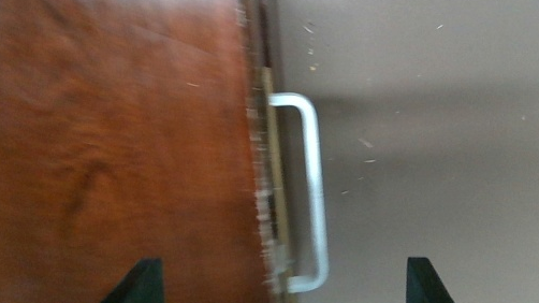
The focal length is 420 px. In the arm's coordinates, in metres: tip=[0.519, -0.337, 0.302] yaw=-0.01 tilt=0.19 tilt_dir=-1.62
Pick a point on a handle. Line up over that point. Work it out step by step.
Handle: pixel (307, 110)
Spot straight below the gripper: (301, 97)
Gap right in the picture ~ 0.008 m
Gap up in the picture ~ 0.022 m (as if seen from straight overhead; perspective puts the point's pixel below the landing spot)
Picture right, in the arm's axes = (cos(yaw), sin(yaw)) = (cos(-0.01), sin(-0.01)) = (1.000, -0.010)
Picture up, in the arm's axes = (-sin(yaw), cos(yaw)) = (0.010, 1.000)
Move = gap right * picture right + gap up * picture up = 0.008 * (1.000, -0.010) + 0.022 * (0.010, 1.000) = (0.008, 0.022) m
New position = tip + move = (0.519, -0.337) + (0.008, 0.022) = (0.527, -0.315) m
Length of the move = sqrt(0.008**2 + 0.022**2) = 0.023 m
Lined up before moving (within 0.02 m)? 0.023 >= 0.02, so no
